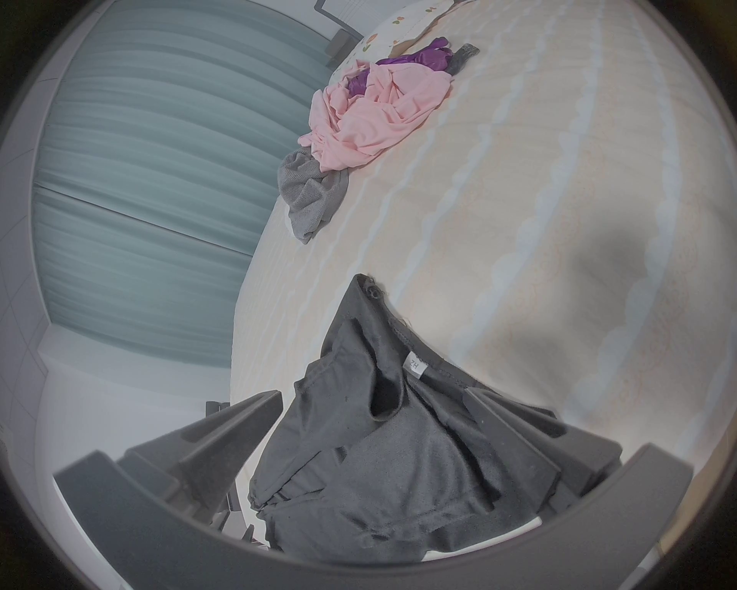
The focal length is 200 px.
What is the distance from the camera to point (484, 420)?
0.226 feet

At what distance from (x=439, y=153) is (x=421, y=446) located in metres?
0.256

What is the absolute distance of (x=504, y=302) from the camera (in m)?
0.107

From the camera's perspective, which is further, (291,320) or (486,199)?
(291,320)

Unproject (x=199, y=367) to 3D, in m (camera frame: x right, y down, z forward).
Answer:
(-2.064, 0.883, 1.888)

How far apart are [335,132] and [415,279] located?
309 mm

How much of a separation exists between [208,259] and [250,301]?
981 mm

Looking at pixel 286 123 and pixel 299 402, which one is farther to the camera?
pixel 286 123

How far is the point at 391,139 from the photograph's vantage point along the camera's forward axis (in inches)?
9.10

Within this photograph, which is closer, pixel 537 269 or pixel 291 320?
pixel 537 269

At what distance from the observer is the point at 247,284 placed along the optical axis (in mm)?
1075

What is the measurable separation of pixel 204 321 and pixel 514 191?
232.4cm

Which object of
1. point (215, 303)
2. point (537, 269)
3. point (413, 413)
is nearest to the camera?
point (537, 269)

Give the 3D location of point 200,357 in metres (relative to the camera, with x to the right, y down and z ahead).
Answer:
(-1.976, 0.728, 1.843)

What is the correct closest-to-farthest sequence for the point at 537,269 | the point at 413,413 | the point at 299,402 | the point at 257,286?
1. the point at 537,269
2. the point at 413,413
3. the point at 299,402
4. the point at 257,286

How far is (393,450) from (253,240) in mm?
1675

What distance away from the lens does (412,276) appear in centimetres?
16.7

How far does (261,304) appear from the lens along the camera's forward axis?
590mm

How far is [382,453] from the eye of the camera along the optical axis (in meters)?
0.127

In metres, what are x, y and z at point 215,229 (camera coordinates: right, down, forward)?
(-1.140, -0.492, 1.216)

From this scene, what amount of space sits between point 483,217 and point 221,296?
2.021m

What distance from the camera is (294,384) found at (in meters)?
0.220

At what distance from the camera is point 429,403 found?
0.389ft
